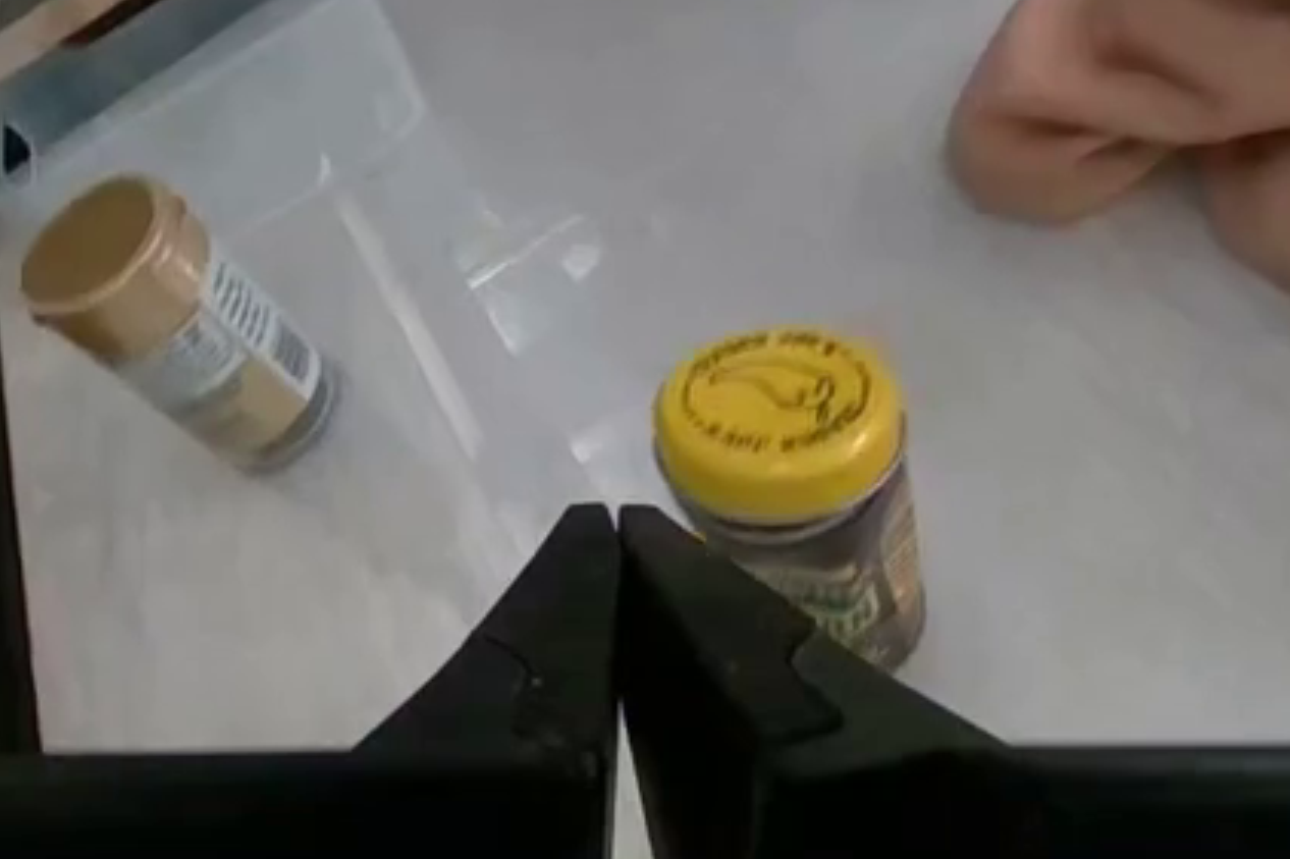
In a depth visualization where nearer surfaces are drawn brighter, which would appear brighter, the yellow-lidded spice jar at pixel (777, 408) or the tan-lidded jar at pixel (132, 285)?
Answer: the yellow-lidded spice jar
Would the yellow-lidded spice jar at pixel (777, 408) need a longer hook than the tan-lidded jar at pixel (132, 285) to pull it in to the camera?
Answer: no
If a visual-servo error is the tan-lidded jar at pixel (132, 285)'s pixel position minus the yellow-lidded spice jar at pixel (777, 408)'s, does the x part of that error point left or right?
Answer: left
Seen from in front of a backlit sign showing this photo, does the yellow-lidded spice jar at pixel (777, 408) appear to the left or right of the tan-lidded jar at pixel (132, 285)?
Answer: right
